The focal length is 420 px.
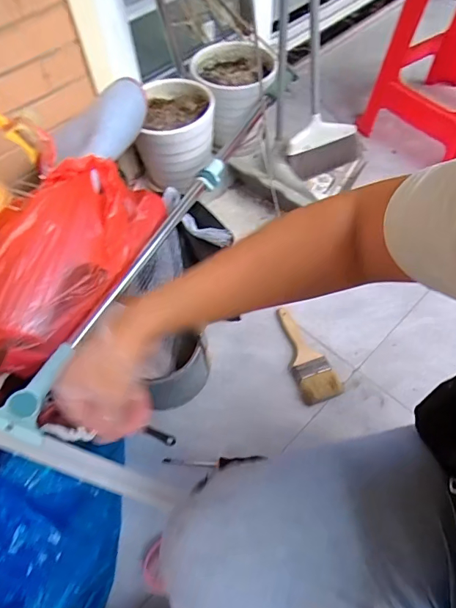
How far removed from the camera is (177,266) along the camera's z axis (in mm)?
811

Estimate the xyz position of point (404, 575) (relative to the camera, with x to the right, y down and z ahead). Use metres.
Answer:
(0.141, 0.218, 0.323)

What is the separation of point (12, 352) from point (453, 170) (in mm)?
505

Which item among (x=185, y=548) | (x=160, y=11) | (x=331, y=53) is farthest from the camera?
(x=331, y=53)

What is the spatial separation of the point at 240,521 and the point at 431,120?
3.625ft

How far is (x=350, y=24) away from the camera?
1.503 metres

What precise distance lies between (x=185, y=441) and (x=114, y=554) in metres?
0.211

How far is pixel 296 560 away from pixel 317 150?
0.984m

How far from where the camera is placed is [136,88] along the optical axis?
2.723 feet

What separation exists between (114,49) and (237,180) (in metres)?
0.400

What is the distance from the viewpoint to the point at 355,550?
305 mm

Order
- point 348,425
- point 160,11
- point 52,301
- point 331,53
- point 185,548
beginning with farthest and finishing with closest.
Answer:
point 331,53
point 160,11
point 348,425
point 52,301
point 185,548

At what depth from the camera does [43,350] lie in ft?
1.782

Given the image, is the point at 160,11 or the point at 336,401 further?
the point at 160,11

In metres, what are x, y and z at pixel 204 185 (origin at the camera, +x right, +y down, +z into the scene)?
(-0.045, -0.221, 0.804)

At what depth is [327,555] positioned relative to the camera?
29.0 centimetres

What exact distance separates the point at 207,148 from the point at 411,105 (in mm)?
503

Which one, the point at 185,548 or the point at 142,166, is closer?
the point at 185,548

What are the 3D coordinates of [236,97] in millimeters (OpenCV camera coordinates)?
(20, -494, 1037)

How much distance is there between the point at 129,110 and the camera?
2.658 ft

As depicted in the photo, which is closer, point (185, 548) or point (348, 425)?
point (185, 548)

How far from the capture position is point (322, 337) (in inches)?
34.62

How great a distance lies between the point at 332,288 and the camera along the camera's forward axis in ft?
1.139
